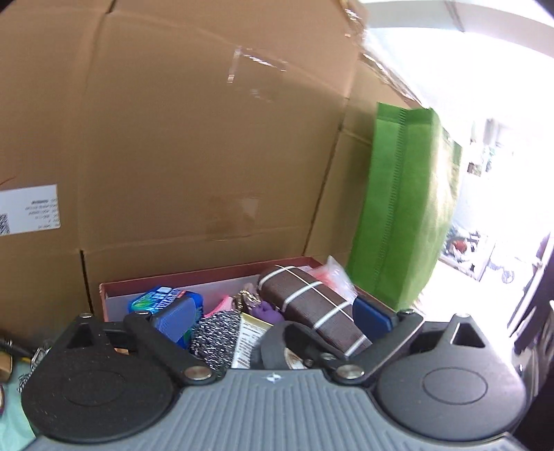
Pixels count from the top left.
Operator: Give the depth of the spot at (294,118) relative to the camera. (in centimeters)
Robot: About 29.0 cm
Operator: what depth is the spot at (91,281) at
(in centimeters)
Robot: About 20.9 cm
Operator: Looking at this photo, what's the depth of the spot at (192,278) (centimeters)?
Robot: About 26.8 cm
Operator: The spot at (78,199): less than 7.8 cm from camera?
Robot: No
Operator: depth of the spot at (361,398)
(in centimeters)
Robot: About 5.0 cm
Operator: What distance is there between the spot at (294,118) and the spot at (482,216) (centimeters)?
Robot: About 165.8 cm
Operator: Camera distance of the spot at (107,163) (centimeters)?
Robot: About 17.9 cm
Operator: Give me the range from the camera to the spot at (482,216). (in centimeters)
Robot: About 126.0 cm
